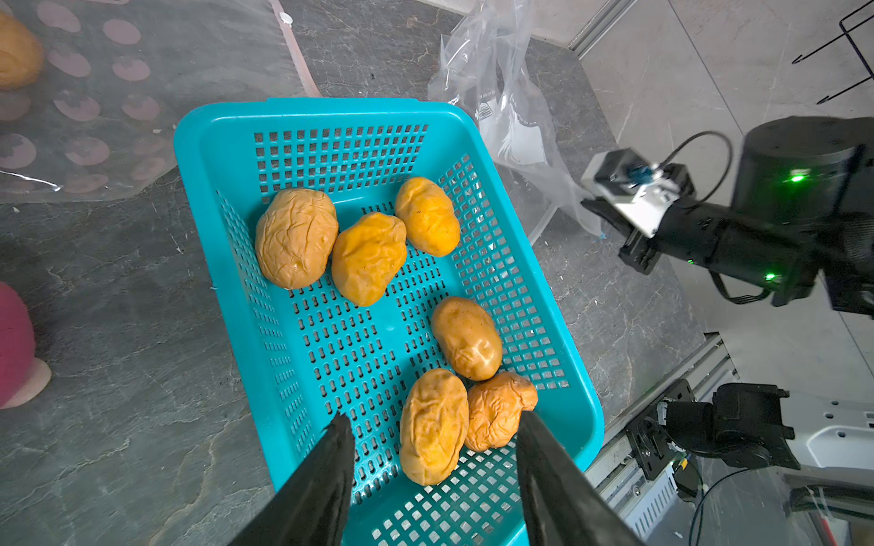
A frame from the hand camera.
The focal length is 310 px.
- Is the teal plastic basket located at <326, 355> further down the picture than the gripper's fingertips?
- No.
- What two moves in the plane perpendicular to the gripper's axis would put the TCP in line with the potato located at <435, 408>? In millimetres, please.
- You'd move 1 mm to the left and 140 mm down.
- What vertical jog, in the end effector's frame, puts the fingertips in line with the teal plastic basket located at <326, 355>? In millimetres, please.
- It's 116 mm down.
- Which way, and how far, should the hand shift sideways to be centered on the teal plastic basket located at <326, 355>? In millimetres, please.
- Looks like 103 mm to the left.
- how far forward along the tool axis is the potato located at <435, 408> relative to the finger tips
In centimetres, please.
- Still 12.1 cm.
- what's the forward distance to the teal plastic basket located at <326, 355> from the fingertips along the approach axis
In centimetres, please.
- 15.7 cm or so.
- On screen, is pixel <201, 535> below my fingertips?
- Yes.
